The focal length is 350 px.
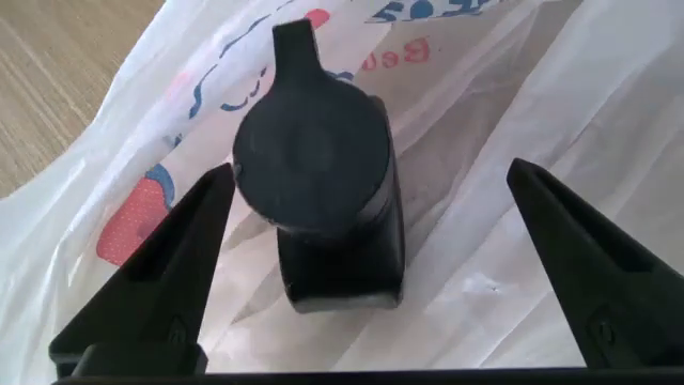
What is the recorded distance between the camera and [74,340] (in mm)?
65

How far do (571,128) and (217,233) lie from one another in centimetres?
18.6

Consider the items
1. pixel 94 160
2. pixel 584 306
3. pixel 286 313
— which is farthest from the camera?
pixel 94 160

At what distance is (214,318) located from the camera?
0.18m

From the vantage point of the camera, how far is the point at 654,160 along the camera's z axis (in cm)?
16.7

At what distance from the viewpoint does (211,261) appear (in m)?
0.10

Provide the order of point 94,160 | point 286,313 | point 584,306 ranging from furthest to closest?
point 94,160 → point 286,313 → point 584,306

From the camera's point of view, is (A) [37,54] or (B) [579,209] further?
(A) [37,54]

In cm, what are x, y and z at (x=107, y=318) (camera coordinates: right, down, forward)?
(-4.7, 2.6, 6.9)

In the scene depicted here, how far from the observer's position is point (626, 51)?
183mm

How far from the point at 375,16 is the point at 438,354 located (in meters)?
0.19

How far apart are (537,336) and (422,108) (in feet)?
0.40

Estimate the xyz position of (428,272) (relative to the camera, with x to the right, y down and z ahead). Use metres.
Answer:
(0.044, 0.041, 0.174)

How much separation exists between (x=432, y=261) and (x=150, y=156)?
17.0 cm

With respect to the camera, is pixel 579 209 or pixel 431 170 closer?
pixel 579 209

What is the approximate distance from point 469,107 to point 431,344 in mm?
123

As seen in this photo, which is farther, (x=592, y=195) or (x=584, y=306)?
(x=592, y=195)

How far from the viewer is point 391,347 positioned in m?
0.16

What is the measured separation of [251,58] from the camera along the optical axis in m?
0.21

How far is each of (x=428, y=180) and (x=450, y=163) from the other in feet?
0.05

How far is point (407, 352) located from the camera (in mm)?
161

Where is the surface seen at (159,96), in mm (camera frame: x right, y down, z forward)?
(-112, -58, 215)

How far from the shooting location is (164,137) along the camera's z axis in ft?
0.67
